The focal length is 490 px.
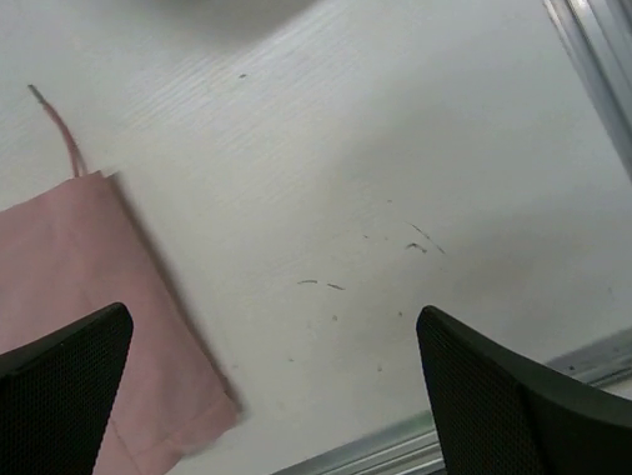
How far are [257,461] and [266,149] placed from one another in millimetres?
278

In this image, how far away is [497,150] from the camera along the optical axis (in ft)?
1.127

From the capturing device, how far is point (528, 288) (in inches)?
14.30

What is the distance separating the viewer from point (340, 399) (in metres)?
0.407

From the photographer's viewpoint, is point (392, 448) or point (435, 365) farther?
point (392, 448)

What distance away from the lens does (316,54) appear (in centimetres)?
34.4

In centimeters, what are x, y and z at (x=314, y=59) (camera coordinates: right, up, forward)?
(-0.2, 12.4, 34.5)

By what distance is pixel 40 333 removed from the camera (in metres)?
0.371

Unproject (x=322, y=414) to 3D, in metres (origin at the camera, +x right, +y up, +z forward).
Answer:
(0.006, -0.151, 0.412)

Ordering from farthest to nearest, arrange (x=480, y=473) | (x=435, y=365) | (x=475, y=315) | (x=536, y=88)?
(x=475, y=315), (x=536, y=88), (x=435, y=365), (x=480, y=473)

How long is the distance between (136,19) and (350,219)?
213 millimetres

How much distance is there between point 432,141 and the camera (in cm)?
34.8

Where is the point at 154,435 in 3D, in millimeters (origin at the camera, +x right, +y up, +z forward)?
(-127, -156, 371)

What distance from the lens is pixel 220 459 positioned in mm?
439

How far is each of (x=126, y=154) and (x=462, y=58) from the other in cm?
25.6

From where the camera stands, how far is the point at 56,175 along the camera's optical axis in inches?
15.45

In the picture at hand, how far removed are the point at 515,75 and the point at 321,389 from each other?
0.907 ft

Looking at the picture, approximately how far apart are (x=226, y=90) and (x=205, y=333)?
0.197 meters

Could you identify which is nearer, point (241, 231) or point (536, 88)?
point (536, 88)

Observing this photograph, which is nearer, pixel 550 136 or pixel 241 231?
pixel 550 136

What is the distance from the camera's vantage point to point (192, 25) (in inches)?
13.78

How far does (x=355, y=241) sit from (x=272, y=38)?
6.17 inches

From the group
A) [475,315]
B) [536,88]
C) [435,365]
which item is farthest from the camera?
[475,315]
